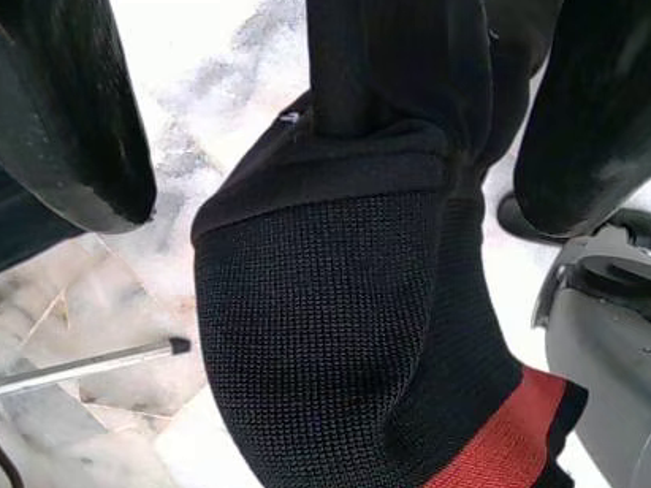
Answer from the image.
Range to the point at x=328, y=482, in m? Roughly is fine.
0.09 meters.
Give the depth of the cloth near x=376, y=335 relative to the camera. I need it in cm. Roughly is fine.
9 centimeters.
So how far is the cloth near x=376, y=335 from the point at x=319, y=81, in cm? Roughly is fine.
4 centimeters.
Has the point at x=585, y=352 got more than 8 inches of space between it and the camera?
Yep.
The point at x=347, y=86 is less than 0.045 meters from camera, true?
Nope.
